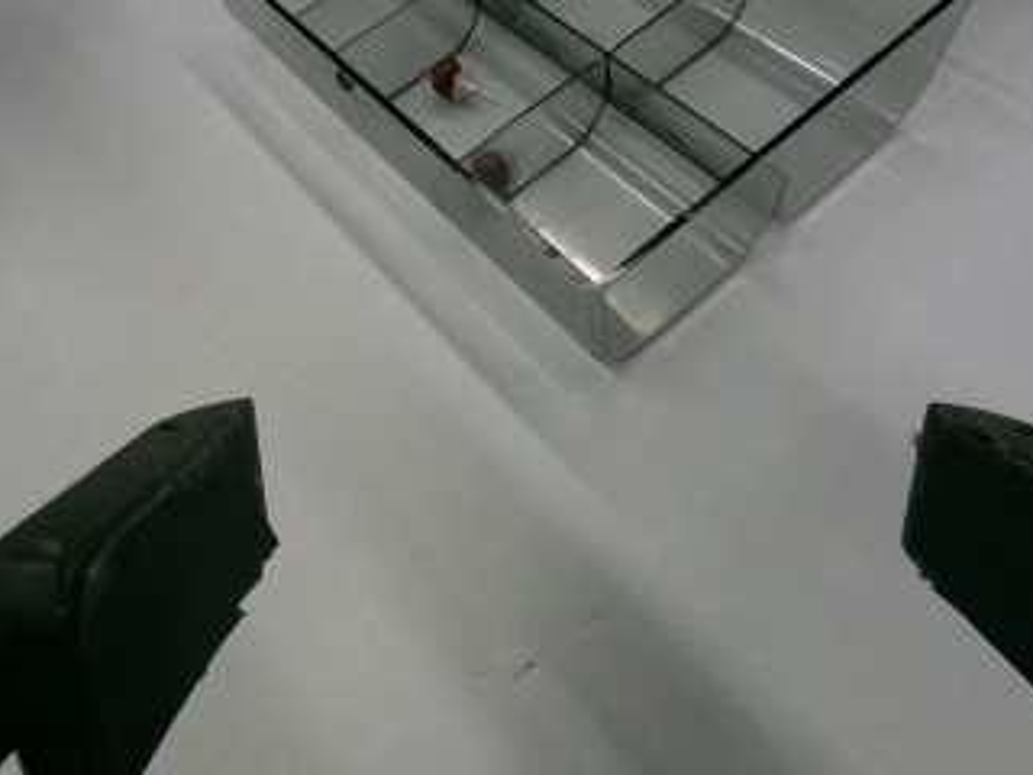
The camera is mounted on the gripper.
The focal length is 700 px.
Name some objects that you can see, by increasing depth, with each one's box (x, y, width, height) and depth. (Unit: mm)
small reddish-brown object: [471, 152, 39, 42]; 197 mm
clear plastic compartment tray: [226, 0, 742, 362]; 203 mm
small reddish-brown object: [429, 58, 33, 42]; 213 mm

